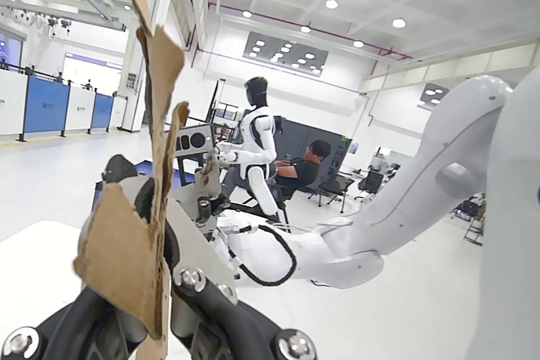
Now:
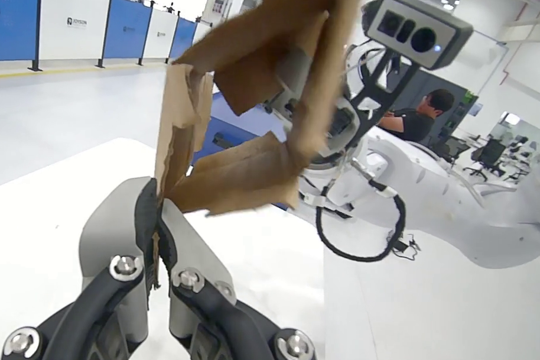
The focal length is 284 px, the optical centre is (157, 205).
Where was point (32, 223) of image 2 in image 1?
out of view
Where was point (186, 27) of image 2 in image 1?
[104, 101]
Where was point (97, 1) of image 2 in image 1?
[15, 82]
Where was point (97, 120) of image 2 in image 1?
[21, 194]
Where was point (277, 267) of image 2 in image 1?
hidden
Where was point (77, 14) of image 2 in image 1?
out of view
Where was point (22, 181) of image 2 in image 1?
out of view
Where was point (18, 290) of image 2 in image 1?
out of view
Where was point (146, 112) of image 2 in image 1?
[72, 181]
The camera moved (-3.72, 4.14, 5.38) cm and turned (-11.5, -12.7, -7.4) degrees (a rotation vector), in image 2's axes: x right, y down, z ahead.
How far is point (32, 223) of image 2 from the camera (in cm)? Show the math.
Same point in image 1: out of view, so can't triangulate
Depth ≈ 45.6 cm
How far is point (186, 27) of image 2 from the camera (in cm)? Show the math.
Same point in image 1: (104, 101)
Lens distortion: small
Without the rotation = (104, 101) rotated by (11.5, 12.7, 7.4) degrees = (184, 29)
Disparity in x = 184 - 186 = -2 px, too small to triangulate
Depth ≈ 554.6 cm
